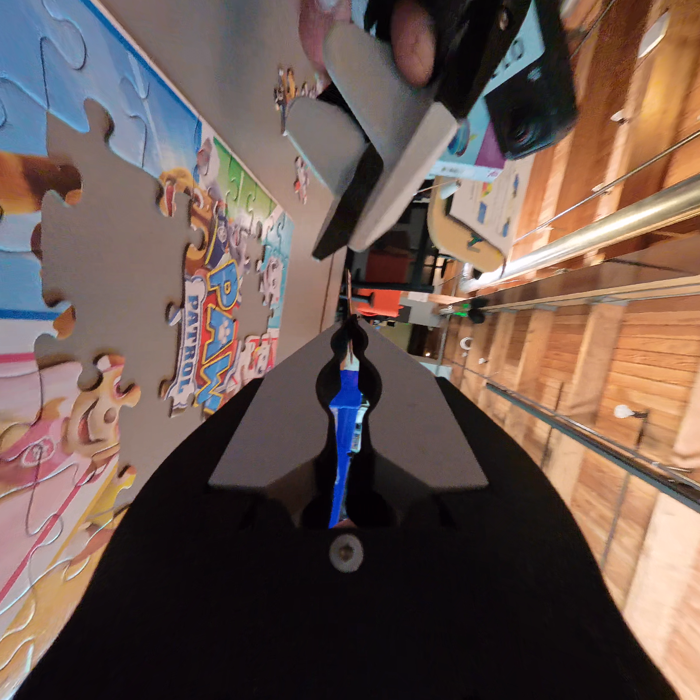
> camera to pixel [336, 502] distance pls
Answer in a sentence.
The distance from the camera to pixel [336, 502] comes out to 525 mm.
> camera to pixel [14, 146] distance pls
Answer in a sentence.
The distance from the camera to pixel [14, 146] comes out to 79 mm.
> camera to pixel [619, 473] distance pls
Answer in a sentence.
The distance from the camera to pixel [619, 473] comes out to 2939 mm.
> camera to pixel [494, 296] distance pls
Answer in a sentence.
The distance from the camera to pixel [494, 296] comes out to 4571 mm.
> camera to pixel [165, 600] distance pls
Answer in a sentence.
The distance from the camera to pixel [165, 600] comes out to 44 mm.
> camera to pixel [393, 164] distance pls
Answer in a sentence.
The distance from the camera to pixel [393, 164] comes out to 122 mm.
